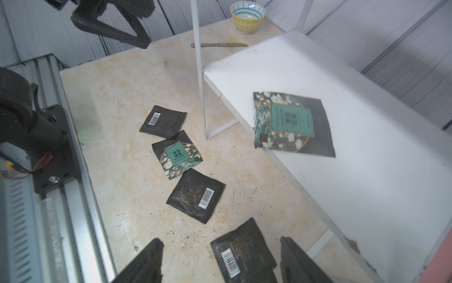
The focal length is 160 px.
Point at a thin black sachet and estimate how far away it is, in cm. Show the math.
Location: (195, 196)
Edge pixels: (177, 184), (215, 204)
Size in pixels = sqrt((215 - 177)**2 + (204 - 184)**2) = 43 px
True size ~ 8.3 cm
Depth = focal length * true size / size in pixels = 160 * 8.3 / 43 = 30.9 cm
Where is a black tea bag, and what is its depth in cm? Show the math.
Location: (162, 124)
Edge pixels: (146, 117), (180, 126)
Size in pixels = sqrt((180 - 146)**2 + (126 - 117)**2) = 35 px
True size ~ 8.7 cm
Depth = focal length * true size / size in pixels = 160 * 8.7 / 35 = 39.8 cm
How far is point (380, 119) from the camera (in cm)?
18.4
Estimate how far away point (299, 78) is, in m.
0.213
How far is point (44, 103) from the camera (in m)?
0.384
